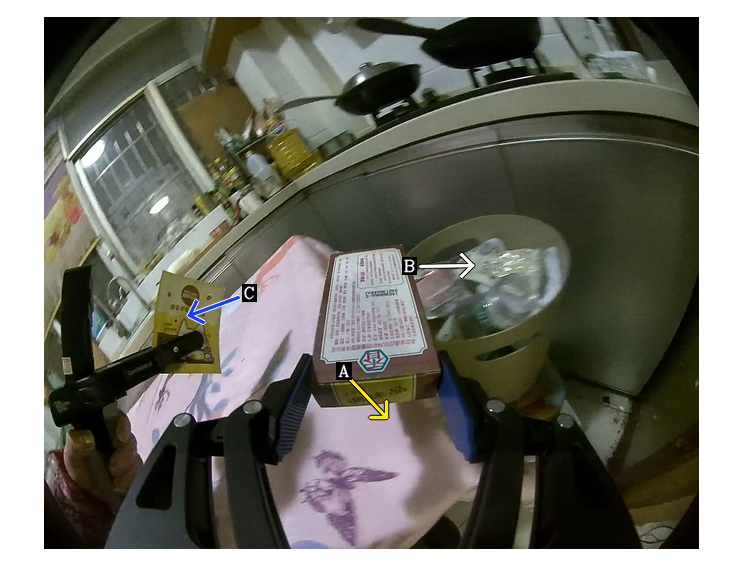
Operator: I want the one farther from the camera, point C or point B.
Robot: point B
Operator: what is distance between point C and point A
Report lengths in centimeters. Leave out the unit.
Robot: 21.2
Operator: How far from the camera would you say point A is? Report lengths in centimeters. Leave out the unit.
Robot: 15.5
